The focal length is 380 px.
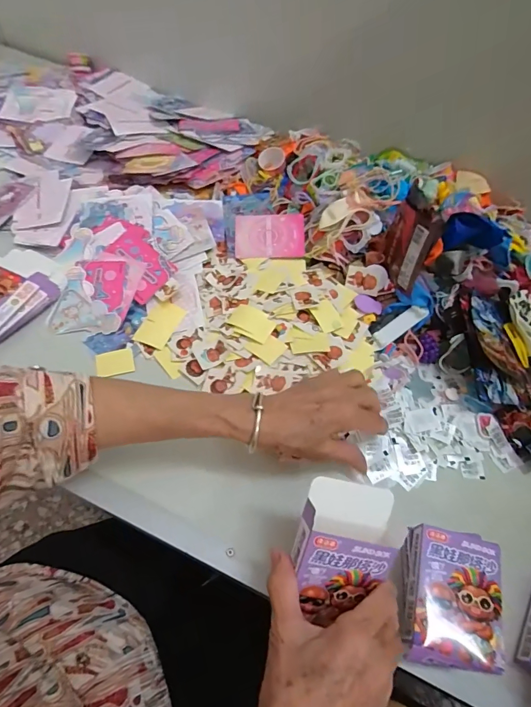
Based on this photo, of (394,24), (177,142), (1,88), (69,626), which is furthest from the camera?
(1,88)

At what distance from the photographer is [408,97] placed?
56.8 cm

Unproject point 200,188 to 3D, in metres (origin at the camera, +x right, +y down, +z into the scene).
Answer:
(-0.084, -0.211, 0.546)

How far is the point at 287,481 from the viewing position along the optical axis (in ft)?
1.18

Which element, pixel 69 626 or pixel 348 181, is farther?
pixel 348 181

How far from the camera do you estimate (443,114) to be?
23.18 inches

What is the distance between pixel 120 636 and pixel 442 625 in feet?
0.92

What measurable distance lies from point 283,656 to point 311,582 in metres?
0.05

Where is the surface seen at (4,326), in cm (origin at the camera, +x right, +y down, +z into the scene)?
(-28.5, -2.5, 43.8)

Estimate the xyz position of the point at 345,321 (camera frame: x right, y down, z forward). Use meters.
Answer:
(0.094, -0.033, 0.456)

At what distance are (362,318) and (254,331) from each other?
13.2 cm

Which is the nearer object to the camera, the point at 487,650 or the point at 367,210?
the point at 487,650

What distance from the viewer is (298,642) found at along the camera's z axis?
0.739ft

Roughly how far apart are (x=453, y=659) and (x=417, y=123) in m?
0.65

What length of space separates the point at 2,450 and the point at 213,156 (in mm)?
469

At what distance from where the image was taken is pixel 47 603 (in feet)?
1.04

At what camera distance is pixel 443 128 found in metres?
0.60

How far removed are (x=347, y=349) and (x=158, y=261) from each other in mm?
250

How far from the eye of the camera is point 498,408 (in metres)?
0.40

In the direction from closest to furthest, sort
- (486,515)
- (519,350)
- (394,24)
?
(486,515), (519,350), (394,24)

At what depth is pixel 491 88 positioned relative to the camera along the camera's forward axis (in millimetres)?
564

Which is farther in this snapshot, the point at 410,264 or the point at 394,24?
the point at 394,24

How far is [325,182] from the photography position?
0.52 meters
